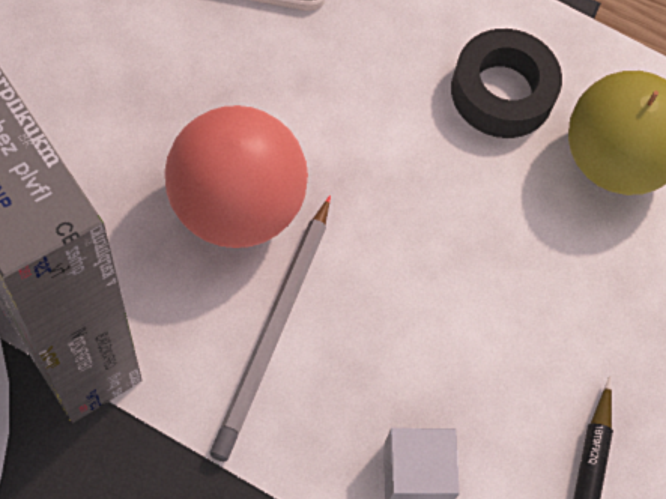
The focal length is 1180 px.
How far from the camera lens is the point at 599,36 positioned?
0.645 m

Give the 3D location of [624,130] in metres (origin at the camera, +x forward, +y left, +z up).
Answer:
(0.559, -0.140, 0.057)

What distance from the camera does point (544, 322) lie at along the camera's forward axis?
57.5cm

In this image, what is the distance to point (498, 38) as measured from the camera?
617 mm

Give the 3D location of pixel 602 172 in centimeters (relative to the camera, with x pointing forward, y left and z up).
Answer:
(57.3, -13.2, 3.8)

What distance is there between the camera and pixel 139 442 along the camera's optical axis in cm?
53.8

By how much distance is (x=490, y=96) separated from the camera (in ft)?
1.975

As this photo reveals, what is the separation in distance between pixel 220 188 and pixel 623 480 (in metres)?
0.230

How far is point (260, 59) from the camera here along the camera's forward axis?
623 millimetres

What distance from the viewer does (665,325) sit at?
579 mm

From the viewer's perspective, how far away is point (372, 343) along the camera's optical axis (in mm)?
564

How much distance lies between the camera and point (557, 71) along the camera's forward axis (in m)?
0.611

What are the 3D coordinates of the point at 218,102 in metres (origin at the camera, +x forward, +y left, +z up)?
(0.610, 0.059, 0.076)
